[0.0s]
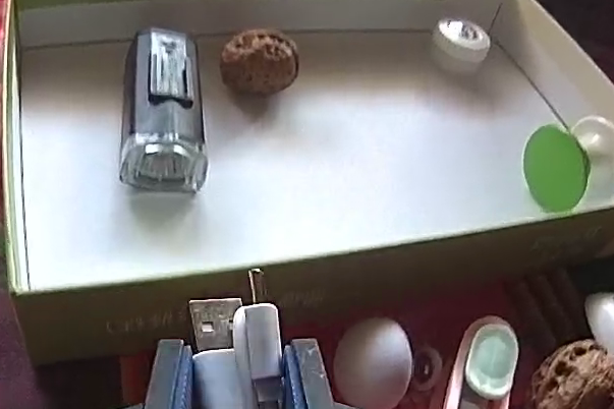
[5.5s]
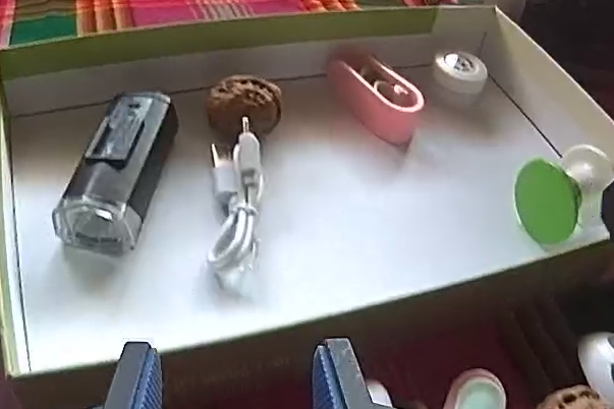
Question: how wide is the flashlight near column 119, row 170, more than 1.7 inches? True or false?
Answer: False

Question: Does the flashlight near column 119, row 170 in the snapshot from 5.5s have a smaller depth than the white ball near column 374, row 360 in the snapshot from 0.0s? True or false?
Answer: False

